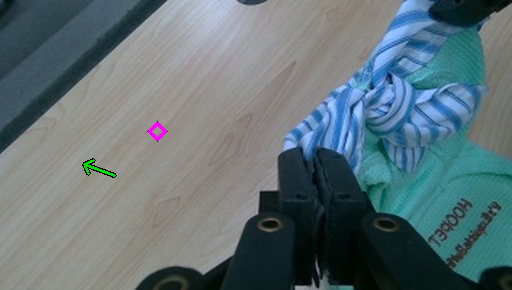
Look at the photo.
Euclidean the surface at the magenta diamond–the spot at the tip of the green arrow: 0.074 m.
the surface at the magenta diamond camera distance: 0.304 m.
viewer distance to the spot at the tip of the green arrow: 0.301 m.
